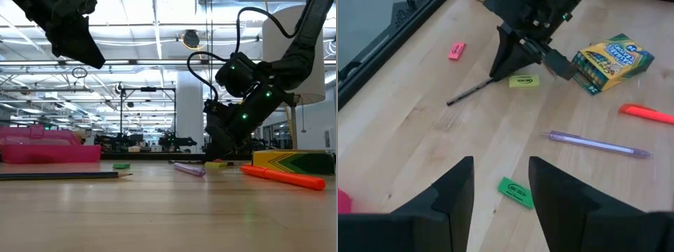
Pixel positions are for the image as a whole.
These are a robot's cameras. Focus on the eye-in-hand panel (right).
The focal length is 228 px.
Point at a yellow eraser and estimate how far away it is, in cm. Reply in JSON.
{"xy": [523, 81], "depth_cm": 37.9}
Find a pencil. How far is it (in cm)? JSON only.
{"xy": [474, 90], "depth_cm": 37.7}
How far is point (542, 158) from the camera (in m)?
0.309
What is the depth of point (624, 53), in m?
0.366
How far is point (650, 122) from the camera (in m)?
0.327
